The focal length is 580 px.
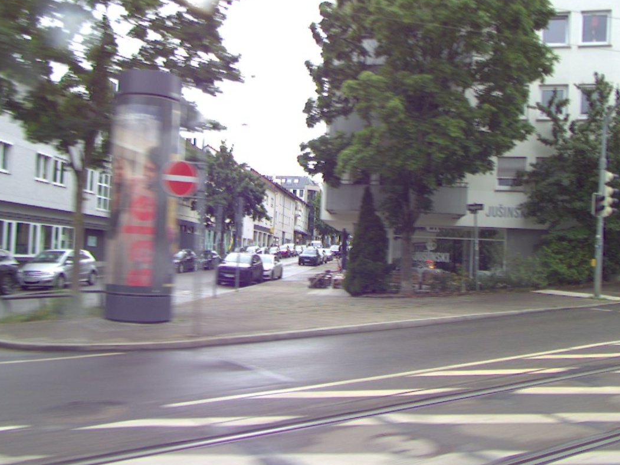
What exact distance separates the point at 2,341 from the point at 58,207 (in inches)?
952

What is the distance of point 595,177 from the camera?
18.1 meters

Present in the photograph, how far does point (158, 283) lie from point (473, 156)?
13.6 meters

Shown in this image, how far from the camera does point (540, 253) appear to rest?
68.7 ft

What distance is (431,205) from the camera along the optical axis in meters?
22.5

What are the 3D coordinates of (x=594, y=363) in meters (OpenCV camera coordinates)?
(3.77, 1.68, 8.24)

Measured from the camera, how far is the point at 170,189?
9.56 m

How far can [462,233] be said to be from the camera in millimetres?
26289

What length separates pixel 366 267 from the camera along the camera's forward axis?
21.2 meters

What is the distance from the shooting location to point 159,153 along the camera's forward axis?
11193 mm

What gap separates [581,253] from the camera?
21392mm

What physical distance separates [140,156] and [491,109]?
420 inches

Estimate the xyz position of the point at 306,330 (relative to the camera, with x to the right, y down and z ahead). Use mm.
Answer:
(-83, 1706, 10562)

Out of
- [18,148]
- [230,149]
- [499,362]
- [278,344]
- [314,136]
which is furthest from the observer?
[230,149]

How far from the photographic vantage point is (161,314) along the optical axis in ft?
37.2

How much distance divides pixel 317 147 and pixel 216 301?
6559mm

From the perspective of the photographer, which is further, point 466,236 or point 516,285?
point 466,236

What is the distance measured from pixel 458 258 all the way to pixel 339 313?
1438cm

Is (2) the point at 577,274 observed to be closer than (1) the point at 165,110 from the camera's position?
No

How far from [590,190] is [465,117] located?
738cm

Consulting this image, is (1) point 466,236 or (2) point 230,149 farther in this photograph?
(2) point 230,149

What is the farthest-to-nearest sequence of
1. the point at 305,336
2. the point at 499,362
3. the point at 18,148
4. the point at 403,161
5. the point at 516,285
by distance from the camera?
the point at 18,148 > the point at 516,285 > the point at 403,161 > the point at 305,336 > the point at 499,362

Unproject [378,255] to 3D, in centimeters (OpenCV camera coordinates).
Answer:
(244, 83, 2168)
